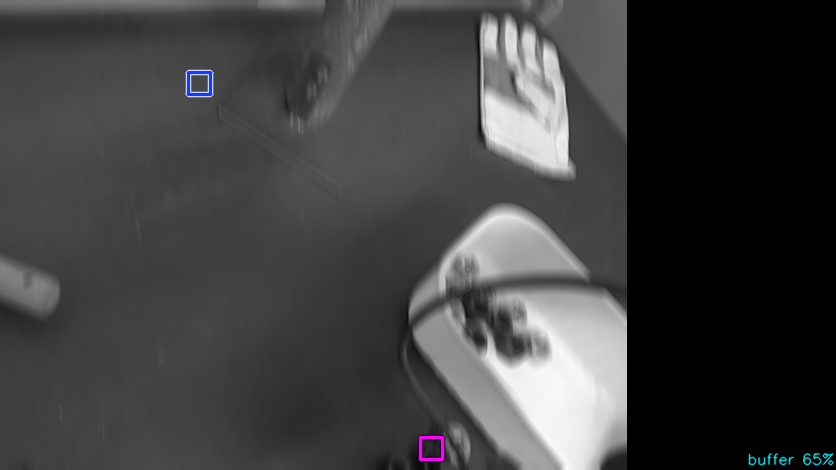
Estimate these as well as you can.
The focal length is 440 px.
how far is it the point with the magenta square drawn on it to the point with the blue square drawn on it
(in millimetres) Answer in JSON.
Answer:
{"estimate_mm": 358}
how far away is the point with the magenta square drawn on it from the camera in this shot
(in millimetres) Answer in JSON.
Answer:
{"estimate_mm": 363}
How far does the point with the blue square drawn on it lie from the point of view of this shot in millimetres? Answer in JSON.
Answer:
{"estimate_mm": 414}
